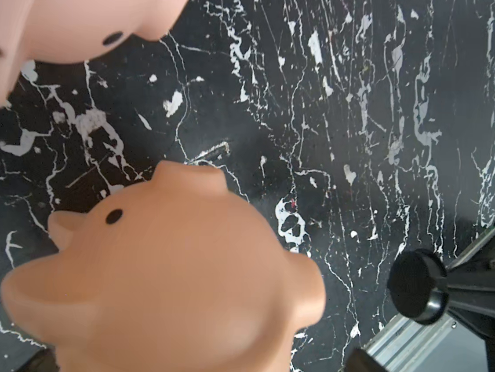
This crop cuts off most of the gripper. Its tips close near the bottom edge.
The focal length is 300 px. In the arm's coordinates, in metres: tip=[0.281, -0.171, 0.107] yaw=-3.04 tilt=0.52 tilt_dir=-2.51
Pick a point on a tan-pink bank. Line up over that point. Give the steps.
Tan-pink bank: pixel (170, 300)
Going straight down, the gripper lands at: (203, 366)
Error right in the image ≈ -0.007 m
Error up in the image ≈ 0.019 m
Image right, in the arm's axes = (cos(yaw), sin(yaw)) = (cos(-3.04), sin(-3.04)) = (-0.995, -0.101)
Image up, in the arm's axes = (-sin(yaw), cos(yaw)) = (0.101, -0.995)
Move = error right × image right + error up × image up = -0.007 × (-0.995, -0.101) + 0.019 × (0.101, -0.995) = (0.009, -0.018) m
Target = tip + move = (0.281, -0.171) + (0.009, -0.018) = (0.290, -0.189) m
Length of the move = √(0.009² + (-0.018)²) = 0.02012 m
Already lined up (within 0.02 m)? 0.02012 ≥ 0.02, so no
